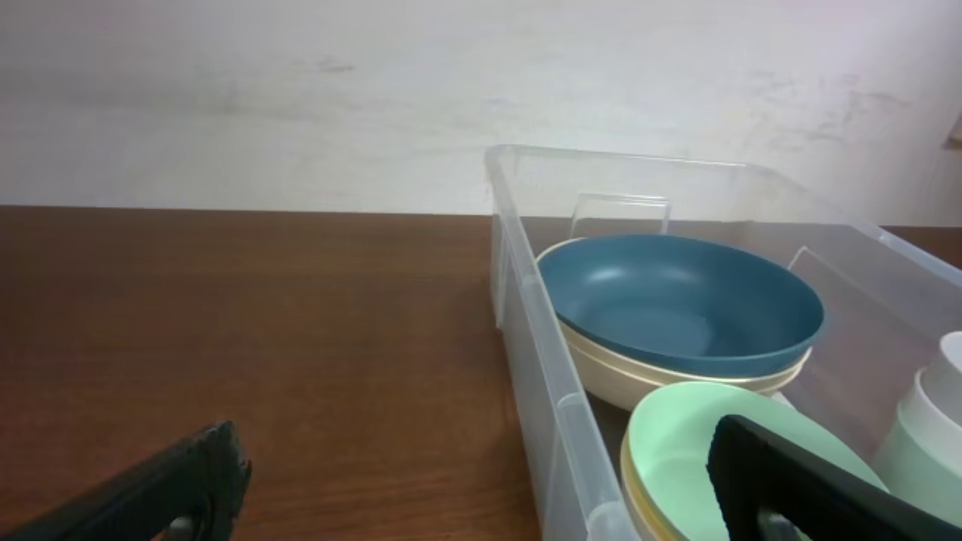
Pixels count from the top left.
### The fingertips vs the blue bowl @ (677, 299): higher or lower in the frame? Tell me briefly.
In the frame, the fingertips appear lower than the blue bowl @ (677, 299).

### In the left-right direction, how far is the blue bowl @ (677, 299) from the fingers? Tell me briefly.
Roughly 0.172 meters to the right for the blue bowl @ (677, 299).

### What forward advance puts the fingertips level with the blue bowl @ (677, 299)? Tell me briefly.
Still 0.308 meters.

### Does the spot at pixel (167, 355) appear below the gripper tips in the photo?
No.

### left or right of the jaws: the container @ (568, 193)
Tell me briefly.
Right, that's it.

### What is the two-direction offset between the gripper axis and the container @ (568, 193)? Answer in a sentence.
To center the container @ (568, 193) on the tool axis, the gripper moves 0.081 meters to the right and 0.066 meters down.

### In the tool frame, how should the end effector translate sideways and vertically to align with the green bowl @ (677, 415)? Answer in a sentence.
The alignment correction needed for the green bowl @ (677, 415) in the gripper's frame is 0.108 meters to the right and 0.119 meters down.

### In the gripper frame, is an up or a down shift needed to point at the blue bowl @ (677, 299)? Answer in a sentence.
In gripper coordinates, pointing straight at the blue bowl @ (677, 299) requires the gripper to move down.

